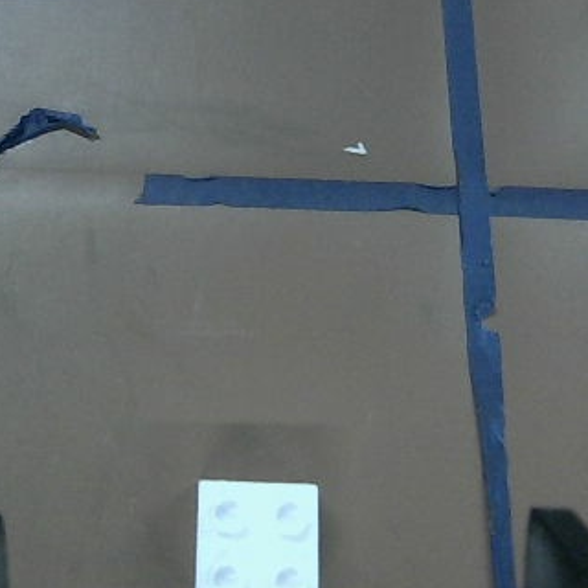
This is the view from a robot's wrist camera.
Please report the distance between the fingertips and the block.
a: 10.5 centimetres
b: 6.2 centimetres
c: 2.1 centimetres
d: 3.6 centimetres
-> b: 6.2 centimetres
